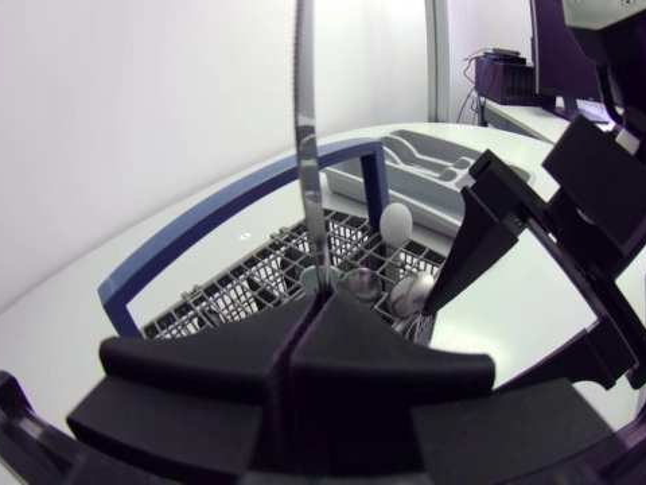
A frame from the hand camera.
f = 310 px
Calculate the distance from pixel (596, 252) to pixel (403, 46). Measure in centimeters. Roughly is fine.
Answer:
121 centimeters or so.
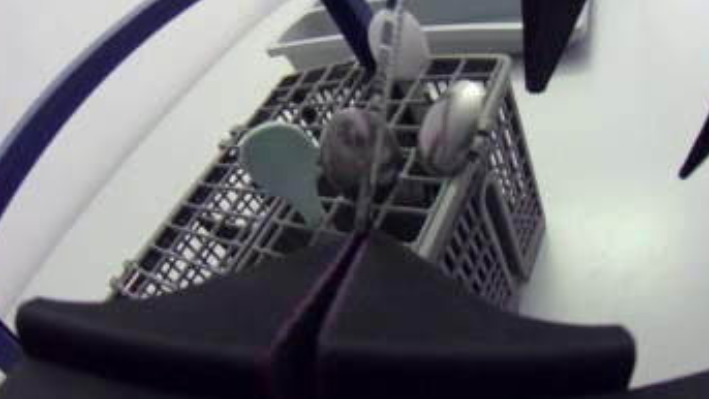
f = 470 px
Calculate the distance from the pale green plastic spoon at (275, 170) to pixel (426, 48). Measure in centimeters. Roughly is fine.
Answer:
11 centimeters or so.
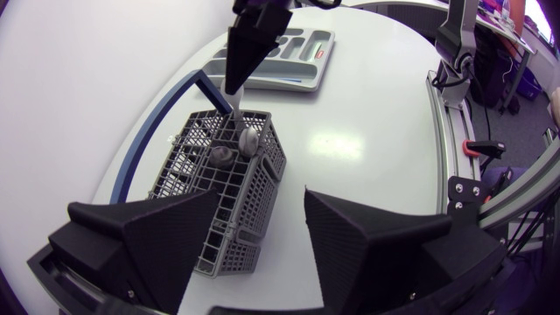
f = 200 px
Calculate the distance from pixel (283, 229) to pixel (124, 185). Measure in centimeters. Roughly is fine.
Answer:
23 centimeters or so.
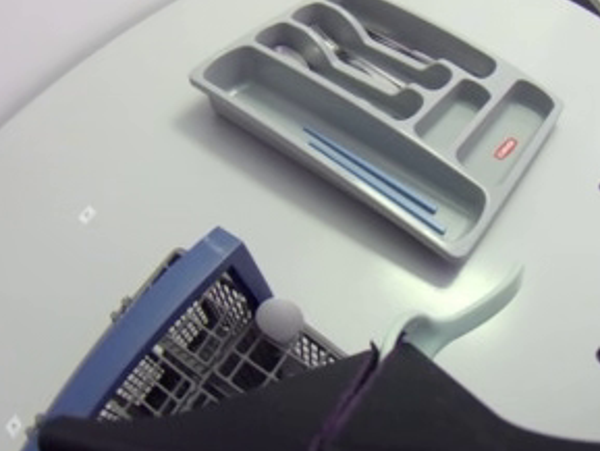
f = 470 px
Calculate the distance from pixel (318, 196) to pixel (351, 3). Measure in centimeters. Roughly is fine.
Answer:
33 centimeters or so.
